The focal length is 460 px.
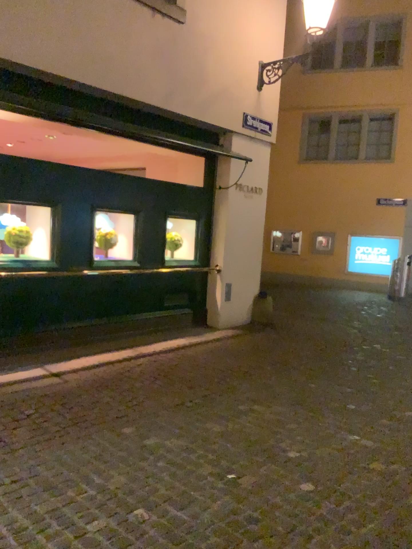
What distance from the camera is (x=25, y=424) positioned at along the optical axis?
11.5 ft

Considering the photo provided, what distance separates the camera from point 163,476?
287 cm

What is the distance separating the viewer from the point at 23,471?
9.39 feet

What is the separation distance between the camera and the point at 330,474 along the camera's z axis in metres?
2.98

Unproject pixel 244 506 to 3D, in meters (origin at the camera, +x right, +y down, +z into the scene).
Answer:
(0.22, 1.33, 2.58)

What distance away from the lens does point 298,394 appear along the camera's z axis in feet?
14.6

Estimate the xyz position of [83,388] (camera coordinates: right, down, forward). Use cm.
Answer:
(-114, 112, 432)

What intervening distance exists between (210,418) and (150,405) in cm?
57

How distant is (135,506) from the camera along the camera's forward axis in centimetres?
254

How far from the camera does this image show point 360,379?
194 inches

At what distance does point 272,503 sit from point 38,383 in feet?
8.51

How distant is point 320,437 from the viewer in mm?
3516

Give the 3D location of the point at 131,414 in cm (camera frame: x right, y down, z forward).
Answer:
(-62, 121, 382)

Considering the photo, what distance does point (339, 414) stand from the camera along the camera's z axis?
400 cm
